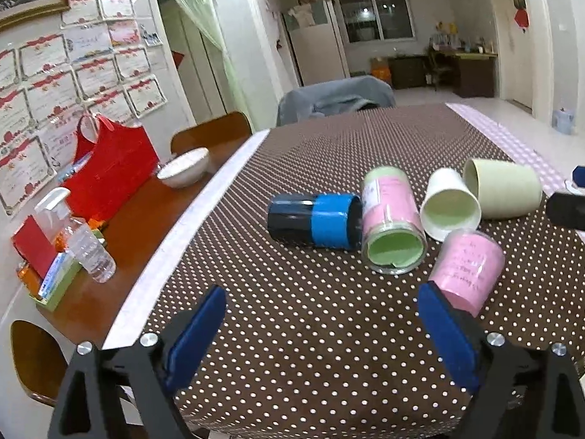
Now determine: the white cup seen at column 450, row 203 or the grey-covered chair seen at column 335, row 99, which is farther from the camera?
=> the grey-covered chair
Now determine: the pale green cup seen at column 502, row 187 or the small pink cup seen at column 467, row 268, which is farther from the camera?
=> the pale green cup
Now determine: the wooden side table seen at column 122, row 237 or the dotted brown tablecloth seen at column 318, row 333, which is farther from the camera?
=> the wooden side table
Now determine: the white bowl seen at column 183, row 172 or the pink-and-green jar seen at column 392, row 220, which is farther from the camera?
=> the white bowl
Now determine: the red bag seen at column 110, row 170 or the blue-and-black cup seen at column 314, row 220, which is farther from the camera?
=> the red bag
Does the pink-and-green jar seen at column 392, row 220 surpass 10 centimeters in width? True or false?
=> false
